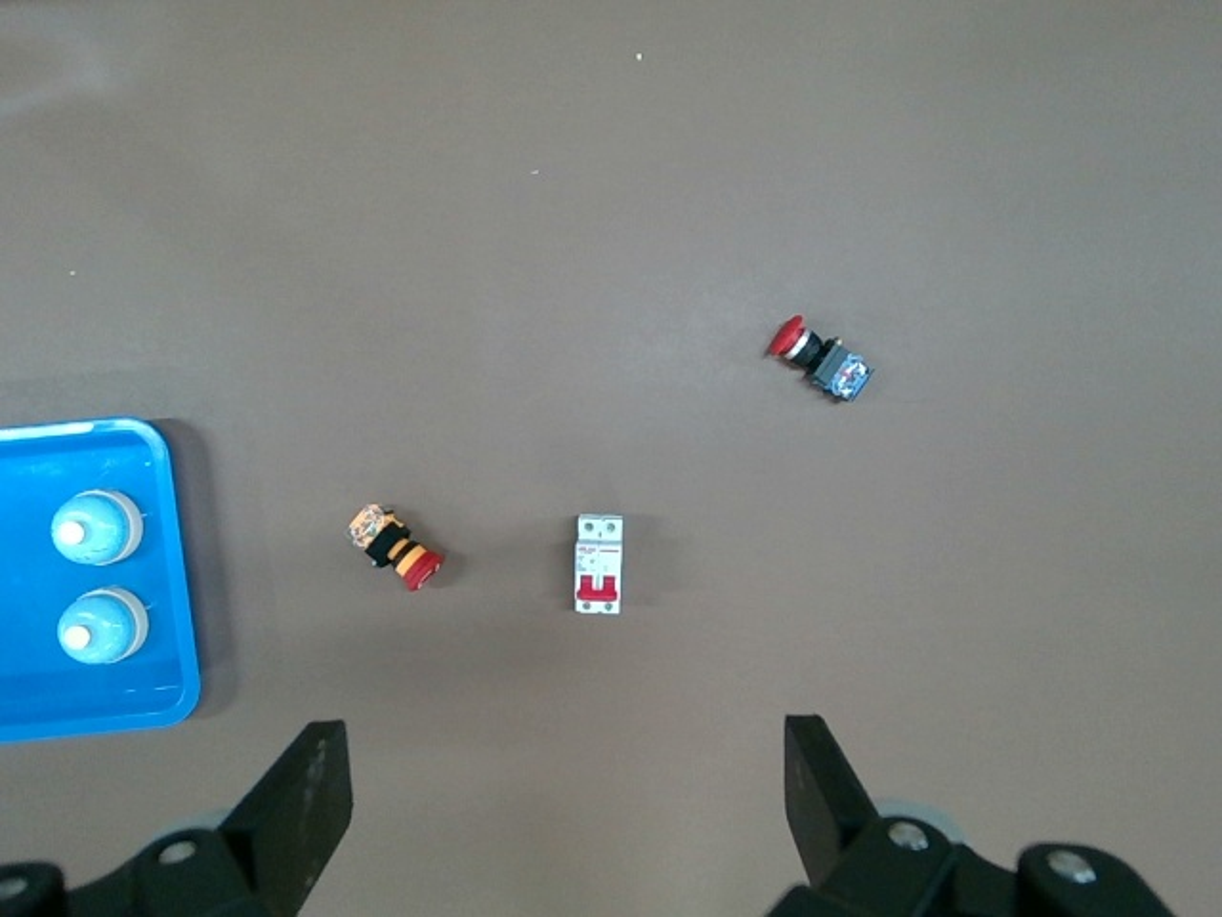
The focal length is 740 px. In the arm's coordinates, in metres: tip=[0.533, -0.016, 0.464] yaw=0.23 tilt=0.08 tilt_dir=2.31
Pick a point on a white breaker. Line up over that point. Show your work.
White breaker: pixel (600, 533)
Spot straight below the gripper: (618, 505)
Gap right in the image ≈ -0.014 m
Gap up in the image ≈ -0.018 m
Image right, in the arm's axes = (cos(yaw), sin(yaw)) = (cos(0.23), sin(0.23)) = (0.974, 0.228)
Image up, in the arm's axes = (-sin(yaw), cos(yaw)) = (-0.228, 0.974)
Move = gap right × image right + gap up × image up = -0.014 × (0.974, 0.228) + (-0.018) × (-0.228, 0.974) = (-0.010, -0.021) m
New position = tip + move = (0.533, -0.016) + (-0.010, -0.021) = (0.523, -0.037) m
Length of the move = √((-0.010)² + (-0.021)²) = 0.023 m
Lined up before the move (within 0.02 m)? 0.023 ≥ 0.02, so no
